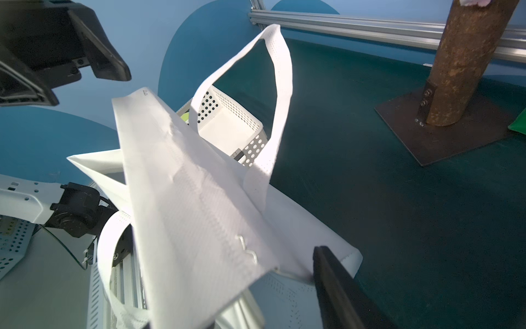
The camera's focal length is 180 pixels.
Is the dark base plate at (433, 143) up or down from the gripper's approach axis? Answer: In gripper coordinates, pointing straight at the dark base plate at (433, 143) requires the gripper to move down.
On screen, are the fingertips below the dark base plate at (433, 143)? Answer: Yes.
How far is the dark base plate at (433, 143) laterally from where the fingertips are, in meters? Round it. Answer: Roughly 0.28 m to the right for the dark base plate at (433, 143).
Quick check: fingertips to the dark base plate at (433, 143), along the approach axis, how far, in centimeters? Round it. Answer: Around 22 cm forward.
